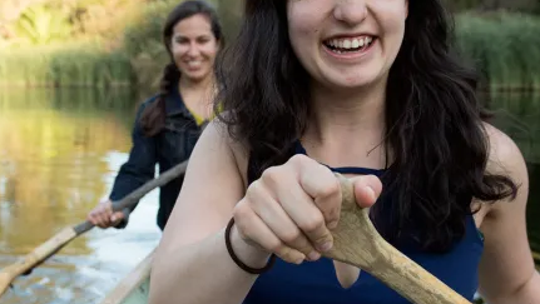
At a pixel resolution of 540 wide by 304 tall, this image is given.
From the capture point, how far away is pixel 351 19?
43.5 inches

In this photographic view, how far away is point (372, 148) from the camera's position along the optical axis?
1231mm

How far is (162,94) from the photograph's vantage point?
131 inches

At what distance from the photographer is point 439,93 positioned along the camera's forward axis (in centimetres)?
123

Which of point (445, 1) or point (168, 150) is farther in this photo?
point (168, 150)

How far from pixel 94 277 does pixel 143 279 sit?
167 cm

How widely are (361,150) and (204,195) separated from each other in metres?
0.26

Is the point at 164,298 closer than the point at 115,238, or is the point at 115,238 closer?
the point at 164,298

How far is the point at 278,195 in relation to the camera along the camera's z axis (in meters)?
0.79

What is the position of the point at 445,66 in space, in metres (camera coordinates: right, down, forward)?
(0.27, -0.13, 1.26)

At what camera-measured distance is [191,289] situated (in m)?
0.96

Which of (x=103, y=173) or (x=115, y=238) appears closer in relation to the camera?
(x=115, y=238)

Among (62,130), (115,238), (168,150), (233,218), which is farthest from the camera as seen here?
(62,130)

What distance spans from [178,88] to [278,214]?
258 cm

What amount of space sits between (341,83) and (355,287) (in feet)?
0.94

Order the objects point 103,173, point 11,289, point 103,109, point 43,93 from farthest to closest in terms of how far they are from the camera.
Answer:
point 43,93 → point 103,109 → point 103,173 → point 11,289

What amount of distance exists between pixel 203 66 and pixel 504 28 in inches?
529

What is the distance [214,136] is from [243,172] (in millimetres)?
70

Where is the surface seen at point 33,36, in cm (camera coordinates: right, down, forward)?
(-981, -478, 3316)

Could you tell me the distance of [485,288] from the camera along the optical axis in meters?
1.39

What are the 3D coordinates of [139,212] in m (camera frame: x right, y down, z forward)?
(-0.98, 0.45, 6.02)

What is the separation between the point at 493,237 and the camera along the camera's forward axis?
1.30m

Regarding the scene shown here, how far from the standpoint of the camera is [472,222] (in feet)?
3.96
